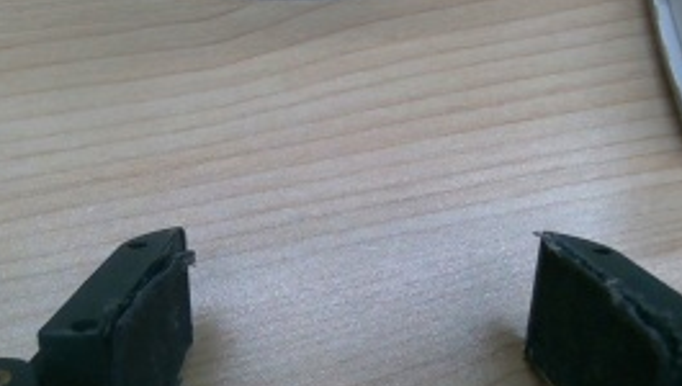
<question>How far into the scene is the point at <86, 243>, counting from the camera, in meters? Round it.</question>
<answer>About 0.11 meters from the camera.</answer>
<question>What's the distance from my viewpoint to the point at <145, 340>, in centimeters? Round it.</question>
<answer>Roughly 7 centimeters.</answer>
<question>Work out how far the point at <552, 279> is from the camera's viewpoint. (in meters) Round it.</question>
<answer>0.09 meters or so.</answer>
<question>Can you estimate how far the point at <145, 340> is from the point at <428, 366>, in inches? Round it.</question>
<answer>About 2 inches apart.</answer>
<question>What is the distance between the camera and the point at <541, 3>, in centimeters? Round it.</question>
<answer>Somewhere near 16 centimeters.</answer>
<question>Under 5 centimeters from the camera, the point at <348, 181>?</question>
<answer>no</answer>
